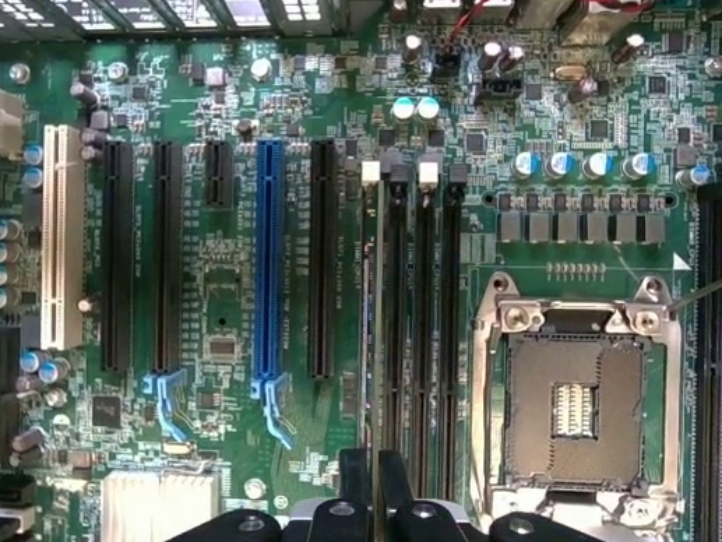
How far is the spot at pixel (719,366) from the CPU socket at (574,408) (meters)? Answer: It's about 0.053 m.
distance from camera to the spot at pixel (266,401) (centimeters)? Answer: About 20.2 cm.
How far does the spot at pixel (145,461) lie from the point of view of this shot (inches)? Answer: Roughly 8.6 in.
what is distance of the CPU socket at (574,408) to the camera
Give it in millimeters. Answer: I'd estimate 213 mm.
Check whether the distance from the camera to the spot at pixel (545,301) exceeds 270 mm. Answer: Nope.
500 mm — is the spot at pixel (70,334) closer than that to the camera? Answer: Yep.
